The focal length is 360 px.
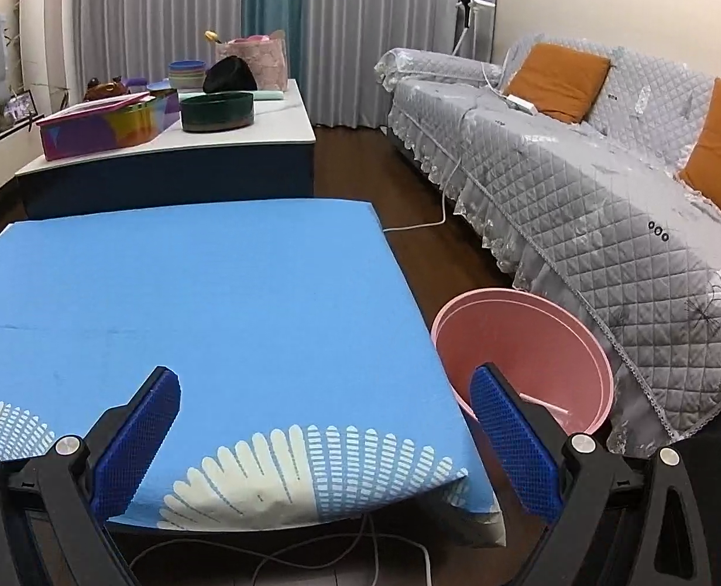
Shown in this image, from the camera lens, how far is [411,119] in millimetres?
1459

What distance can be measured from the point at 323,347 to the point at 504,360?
1.045 feet

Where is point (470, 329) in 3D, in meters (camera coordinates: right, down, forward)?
(0.153, 0.051, 0.481)

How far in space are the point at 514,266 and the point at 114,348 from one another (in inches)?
33.72

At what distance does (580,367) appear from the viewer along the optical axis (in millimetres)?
420

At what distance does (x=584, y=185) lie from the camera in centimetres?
58.8

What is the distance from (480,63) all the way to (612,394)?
198.0 cm

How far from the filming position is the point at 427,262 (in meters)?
1.04

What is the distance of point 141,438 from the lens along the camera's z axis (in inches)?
3.00

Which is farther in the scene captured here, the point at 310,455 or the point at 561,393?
the point at 561,393

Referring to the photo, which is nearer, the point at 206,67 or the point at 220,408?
the point at 220,408

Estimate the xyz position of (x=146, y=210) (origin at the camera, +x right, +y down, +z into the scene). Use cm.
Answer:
(-35.5, -13.5, 51.2)

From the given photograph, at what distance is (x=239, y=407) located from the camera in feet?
0.87

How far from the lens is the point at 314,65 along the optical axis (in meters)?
1.95

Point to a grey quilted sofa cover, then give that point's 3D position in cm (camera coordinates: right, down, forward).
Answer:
[587,192], at (45.2, -18.5, 58.4)

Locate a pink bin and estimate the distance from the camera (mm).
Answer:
(523, 350), 497 mm

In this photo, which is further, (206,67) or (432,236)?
(432,236)

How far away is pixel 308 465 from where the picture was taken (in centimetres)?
23.3

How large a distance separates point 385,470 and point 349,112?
2.37 metres
